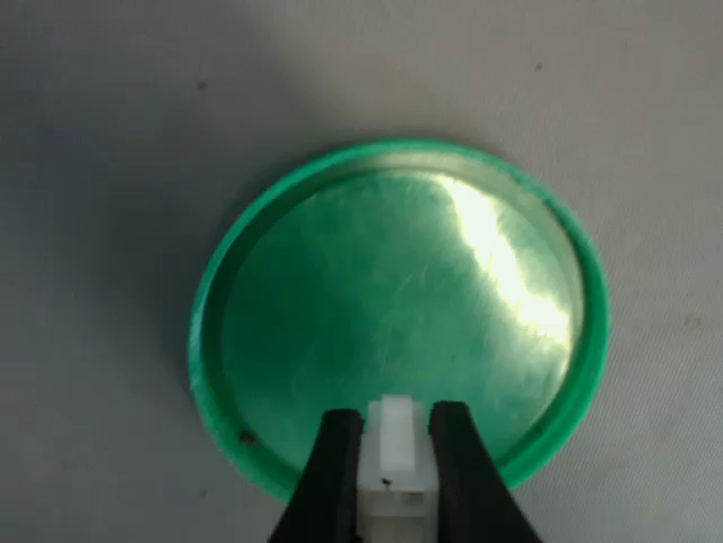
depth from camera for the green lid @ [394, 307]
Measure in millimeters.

146 millimeters, roughly.

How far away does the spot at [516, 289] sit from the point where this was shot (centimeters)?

The spot at [516, 289] sits about 14.7 centimeters away.

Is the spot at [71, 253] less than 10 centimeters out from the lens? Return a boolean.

false

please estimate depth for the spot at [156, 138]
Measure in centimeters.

Its depth is about 13.1 centimeters.

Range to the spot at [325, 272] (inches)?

Close to 5.6 inches.

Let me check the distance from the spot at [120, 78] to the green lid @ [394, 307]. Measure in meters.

0.070 meters

